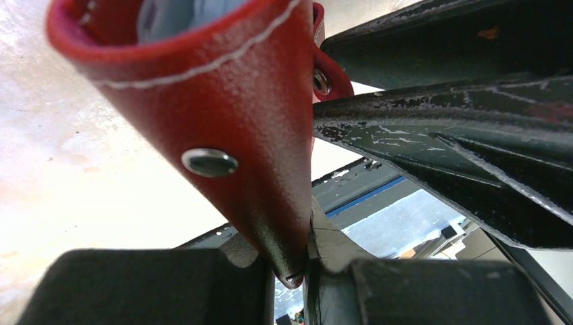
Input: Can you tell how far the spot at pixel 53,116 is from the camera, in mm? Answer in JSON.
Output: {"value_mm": 90}
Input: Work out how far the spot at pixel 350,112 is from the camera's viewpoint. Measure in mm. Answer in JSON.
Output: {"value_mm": 78}
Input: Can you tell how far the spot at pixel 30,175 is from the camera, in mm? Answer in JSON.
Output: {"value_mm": 103}
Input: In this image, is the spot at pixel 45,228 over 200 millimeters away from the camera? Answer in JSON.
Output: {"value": false}
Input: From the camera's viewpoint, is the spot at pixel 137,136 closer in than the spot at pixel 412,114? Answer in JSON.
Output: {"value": false}
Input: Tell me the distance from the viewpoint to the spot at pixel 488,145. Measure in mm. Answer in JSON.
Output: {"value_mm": 66}
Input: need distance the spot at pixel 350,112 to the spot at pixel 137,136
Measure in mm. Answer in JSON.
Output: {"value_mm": 81}
